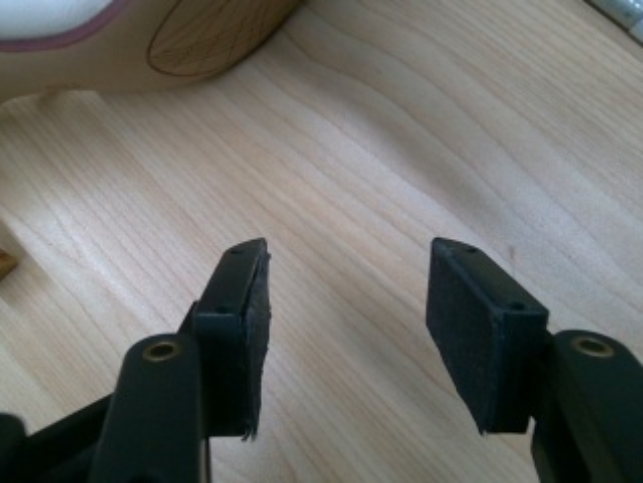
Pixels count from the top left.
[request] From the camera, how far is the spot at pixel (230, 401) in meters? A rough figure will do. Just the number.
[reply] 0.07
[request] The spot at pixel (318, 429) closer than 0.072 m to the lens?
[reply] No.
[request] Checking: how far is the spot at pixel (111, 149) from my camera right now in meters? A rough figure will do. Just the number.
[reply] 0.15
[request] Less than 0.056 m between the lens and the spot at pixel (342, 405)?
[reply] No.
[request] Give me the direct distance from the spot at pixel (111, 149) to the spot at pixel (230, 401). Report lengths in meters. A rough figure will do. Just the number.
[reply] 0.12
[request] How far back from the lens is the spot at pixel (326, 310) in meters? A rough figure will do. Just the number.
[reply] 0.14
